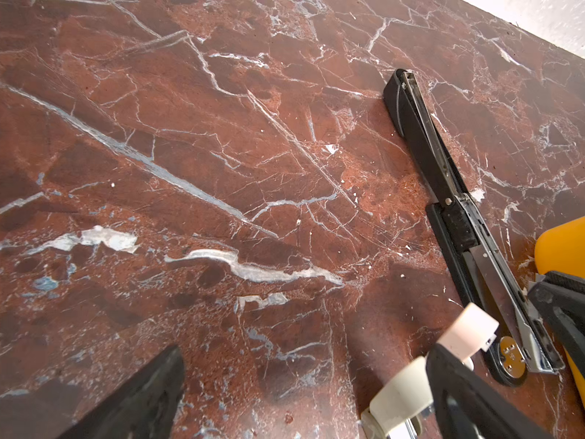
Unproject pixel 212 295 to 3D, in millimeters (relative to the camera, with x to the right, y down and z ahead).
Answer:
(-52, 47, 167)

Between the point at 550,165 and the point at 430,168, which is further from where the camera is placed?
the point at 550,165

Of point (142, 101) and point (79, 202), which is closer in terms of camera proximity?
point (79, 202)

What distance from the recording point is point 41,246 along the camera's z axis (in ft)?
0.51

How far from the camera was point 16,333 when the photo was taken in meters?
0.14

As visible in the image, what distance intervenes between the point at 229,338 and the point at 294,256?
68mm

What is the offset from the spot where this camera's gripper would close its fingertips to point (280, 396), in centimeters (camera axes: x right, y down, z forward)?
(-1.1, 5.3, 6.2)

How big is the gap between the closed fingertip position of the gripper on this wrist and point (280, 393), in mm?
82

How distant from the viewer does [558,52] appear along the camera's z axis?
1.454ft

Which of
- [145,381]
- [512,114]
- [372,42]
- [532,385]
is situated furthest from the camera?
[512,114]

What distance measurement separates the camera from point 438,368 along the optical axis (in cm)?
8.3

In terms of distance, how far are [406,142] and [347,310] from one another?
0.18 metres

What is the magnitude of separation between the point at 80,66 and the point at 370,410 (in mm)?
310

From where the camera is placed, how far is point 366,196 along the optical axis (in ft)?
0.73

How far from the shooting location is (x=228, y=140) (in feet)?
0.68

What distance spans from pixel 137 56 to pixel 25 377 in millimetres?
219

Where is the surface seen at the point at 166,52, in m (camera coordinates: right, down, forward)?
(-0.110, -0.138, 0.223)

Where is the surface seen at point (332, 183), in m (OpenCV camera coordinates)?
(0.036, -0.030, 0.219)

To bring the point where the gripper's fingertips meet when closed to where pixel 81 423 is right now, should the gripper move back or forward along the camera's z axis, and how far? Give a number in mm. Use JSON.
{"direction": "back", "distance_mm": 31}

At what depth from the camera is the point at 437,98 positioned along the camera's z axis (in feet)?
0.98

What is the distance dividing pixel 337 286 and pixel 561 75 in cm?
57.6

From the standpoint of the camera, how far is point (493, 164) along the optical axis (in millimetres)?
285

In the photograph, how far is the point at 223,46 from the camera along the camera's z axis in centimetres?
24.1

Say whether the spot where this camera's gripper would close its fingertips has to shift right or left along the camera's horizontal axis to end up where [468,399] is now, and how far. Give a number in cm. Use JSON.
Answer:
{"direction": "right", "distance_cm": 4.6}

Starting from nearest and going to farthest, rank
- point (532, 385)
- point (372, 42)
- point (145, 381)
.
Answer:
1. point (145, 381)
2. point (532, 385)
3. point (372, 42)

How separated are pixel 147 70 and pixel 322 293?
0.730ft

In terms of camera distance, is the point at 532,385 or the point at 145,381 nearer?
the point at 145,381
